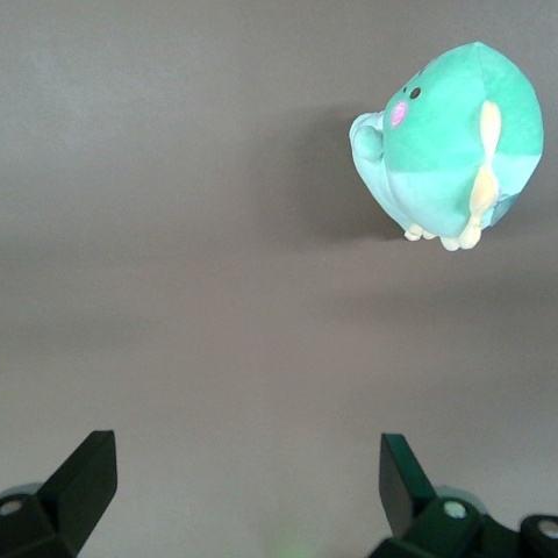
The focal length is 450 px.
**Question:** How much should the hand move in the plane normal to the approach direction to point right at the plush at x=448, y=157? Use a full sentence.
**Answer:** To center the plush at x=448, y=157 on the tool axis, the gripper moves 4.6 inches to the right and 4.8 inches up.

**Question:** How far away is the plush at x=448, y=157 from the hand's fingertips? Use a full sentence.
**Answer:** The plush at x=448, y=157 sits 8.5 inches from the gripper's fingertips.

